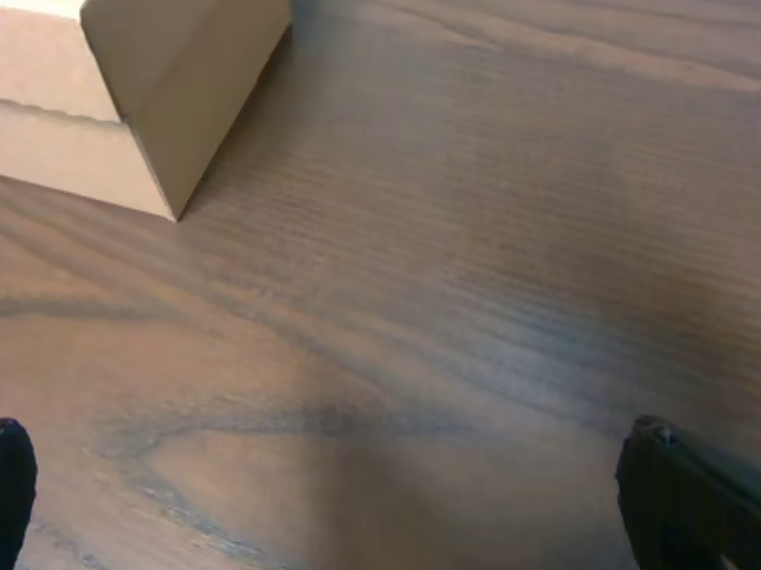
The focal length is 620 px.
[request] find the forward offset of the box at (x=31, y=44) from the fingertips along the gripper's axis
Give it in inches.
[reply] 4.5 in.
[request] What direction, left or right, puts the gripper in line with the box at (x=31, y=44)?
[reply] Left.
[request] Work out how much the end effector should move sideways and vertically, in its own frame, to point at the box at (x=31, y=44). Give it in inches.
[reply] Left by 3.3 in, then up by 2.0 in.
